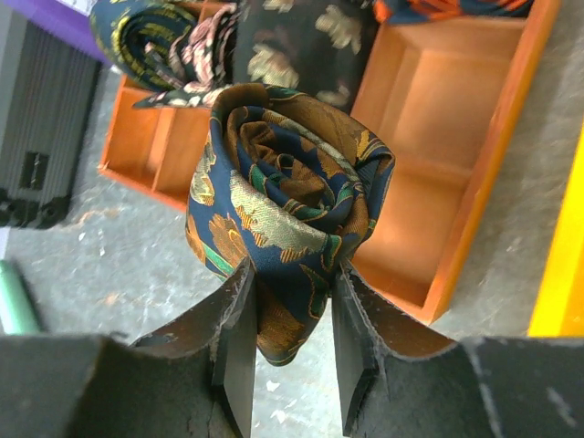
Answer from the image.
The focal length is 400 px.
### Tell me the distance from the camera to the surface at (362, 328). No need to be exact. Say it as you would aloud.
eight centimetres

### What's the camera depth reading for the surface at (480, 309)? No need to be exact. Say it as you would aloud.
twenty-five centimetres

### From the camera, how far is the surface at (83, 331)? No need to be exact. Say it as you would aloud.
forty-eight centimetres

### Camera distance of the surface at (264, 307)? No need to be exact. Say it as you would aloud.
fourteen centimetres

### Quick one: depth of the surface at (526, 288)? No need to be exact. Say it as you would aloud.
twenty-four centimetres

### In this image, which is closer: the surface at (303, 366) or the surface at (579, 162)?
the surface at (579, 162)

